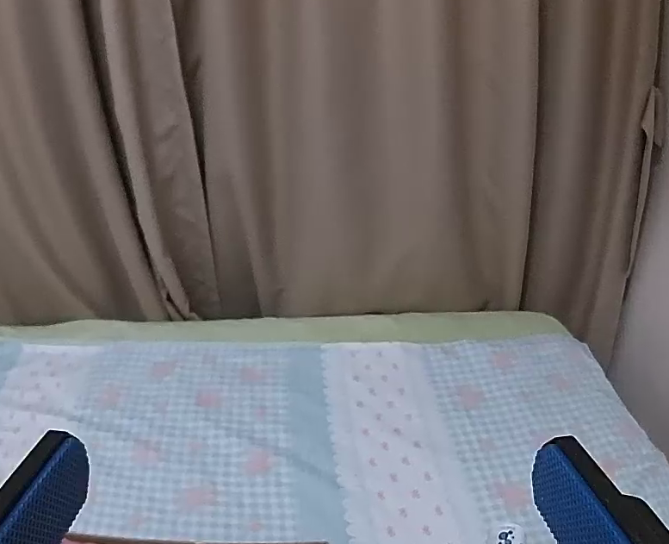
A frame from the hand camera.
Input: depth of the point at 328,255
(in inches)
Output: It's roughly 39.4 in from the lens.
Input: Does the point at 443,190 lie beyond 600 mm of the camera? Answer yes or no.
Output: yes
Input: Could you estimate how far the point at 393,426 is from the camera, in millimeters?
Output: Depth: 840 mm.
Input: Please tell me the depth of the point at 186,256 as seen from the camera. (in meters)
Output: 1.035 m from the camera.
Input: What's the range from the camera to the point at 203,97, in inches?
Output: Close to 35.8 in.
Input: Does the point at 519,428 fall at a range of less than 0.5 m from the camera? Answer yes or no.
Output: no
